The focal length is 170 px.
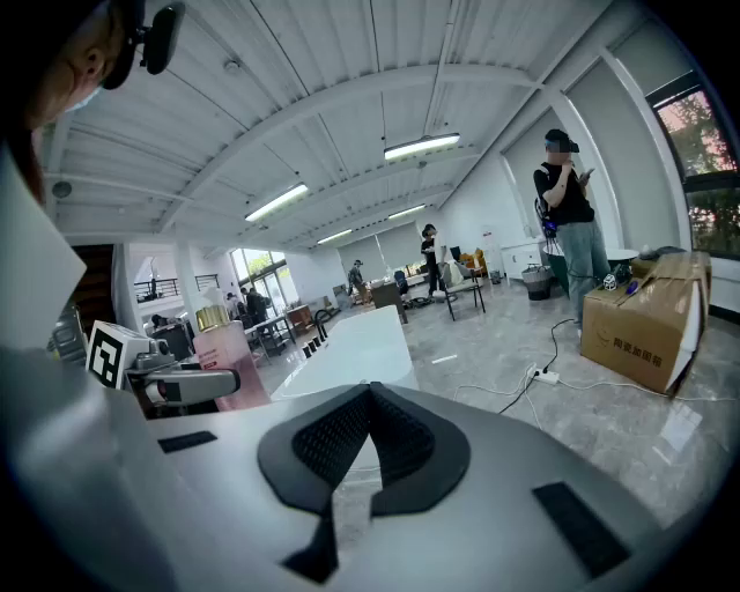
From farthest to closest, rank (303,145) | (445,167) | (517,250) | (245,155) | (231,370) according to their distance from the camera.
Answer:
(445,167), (517,250), (303,145), (245,155), (231,370)

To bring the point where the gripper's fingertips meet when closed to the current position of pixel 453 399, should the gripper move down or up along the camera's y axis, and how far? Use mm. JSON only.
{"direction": "down", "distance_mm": 644}

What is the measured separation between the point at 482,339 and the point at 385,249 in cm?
370.5

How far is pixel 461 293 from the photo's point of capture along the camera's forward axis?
3.594m

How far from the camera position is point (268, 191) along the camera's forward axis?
2357 mm

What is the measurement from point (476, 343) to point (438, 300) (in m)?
1.935

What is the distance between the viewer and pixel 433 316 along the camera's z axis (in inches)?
111.48

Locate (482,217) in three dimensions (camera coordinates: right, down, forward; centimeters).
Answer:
(275.8, -200.4, 367.9)

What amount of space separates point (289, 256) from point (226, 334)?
17.107ft

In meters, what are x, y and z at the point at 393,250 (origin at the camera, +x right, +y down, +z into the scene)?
(0.622, -1.351, 4.754)

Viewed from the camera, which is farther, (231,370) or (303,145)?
(303,145)

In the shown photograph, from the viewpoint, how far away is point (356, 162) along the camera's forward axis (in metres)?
2.452

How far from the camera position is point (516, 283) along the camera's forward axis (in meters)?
2.827

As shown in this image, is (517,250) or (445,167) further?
(445,167)

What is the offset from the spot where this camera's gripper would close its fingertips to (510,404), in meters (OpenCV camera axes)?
(0.851, 0.588, 0.690)

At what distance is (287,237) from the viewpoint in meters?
4.639

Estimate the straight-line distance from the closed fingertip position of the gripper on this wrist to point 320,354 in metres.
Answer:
1.235

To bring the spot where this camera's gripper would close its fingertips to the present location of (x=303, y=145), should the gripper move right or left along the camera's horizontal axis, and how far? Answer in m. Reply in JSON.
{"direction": "left", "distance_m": 0.864}

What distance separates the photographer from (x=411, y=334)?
95.07 inches

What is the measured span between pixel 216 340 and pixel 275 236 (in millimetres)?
5042

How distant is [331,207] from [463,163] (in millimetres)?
3359

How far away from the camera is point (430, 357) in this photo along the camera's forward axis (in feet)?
5.469

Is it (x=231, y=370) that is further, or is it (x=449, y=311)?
(x=449, y=311)

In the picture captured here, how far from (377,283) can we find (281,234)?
3221mm

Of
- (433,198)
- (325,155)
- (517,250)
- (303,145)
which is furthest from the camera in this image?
(433,198)

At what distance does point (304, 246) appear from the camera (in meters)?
4.732

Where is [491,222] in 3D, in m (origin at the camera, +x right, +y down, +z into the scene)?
(2.806, -1.775, 3.409)
